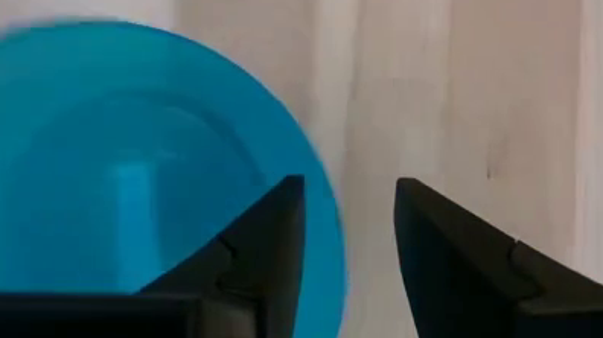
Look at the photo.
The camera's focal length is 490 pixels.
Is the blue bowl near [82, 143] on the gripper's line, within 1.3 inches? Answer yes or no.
No.
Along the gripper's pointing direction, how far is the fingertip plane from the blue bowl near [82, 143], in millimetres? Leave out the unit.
40
